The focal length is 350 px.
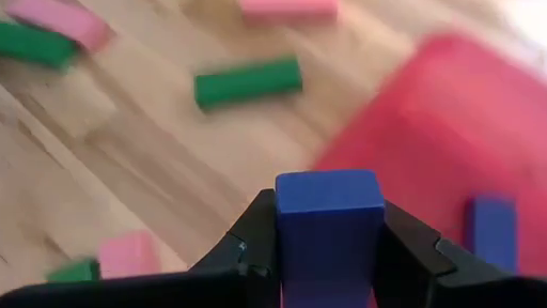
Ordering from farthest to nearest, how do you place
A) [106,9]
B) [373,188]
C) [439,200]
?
1. [106,9]
2. [439,200]
3. [373,188]

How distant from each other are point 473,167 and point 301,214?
190mm

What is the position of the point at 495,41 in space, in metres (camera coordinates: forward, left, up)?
(0.249, -0.170, 0.086)

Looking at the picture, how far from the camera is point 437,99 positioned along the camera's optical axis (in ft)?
0.777

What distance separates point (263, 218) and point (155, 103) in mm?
200

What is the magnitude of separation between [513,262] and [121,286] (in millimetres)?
207

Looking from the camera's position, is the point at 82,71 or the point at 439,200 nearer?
the point at 439,200

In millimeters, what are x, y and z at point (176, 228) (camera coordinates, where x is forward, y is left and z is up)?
(225, 60, -47)

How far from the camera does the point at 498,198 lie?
190 millimetres

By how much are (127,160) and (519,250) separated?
257 millimetres

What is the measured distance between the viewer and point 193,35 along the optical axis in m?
0.277

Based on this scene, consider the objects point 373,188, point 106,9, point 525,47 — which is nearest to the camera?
point 373,188

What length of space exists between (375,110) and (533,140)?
10.8 cm

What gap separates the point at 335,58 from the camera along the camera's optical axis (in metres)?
0.257

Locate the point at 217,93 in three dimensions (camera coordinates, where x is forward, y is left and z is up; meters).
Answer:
(0.240, 0.037, 0.041)

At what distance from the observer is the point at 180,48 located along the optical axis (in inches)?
10.80

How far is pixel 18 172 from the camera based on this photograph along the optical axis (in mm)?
251

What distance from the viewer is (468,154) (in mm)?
221

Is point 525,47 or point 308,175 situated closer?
point 308,175

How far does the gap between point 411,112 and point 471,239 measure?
0.092 metres

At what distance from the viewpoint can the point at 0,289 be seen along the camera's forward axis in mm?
224

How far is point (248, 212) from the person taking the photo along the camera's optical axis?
0.290ft
